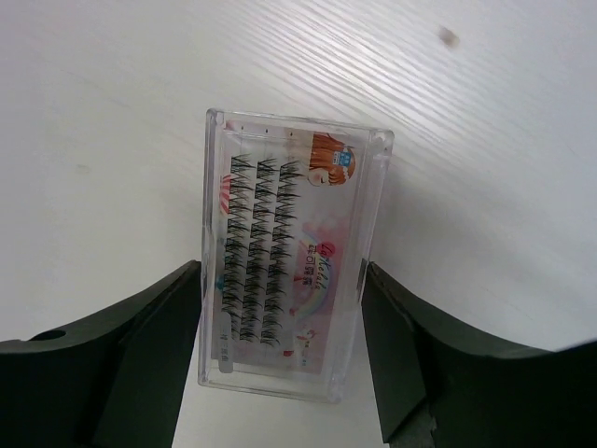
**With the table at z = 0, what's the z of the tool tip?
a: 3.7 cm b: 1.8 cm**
a

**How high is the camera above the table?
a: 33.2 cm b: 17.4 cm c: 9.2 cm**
b

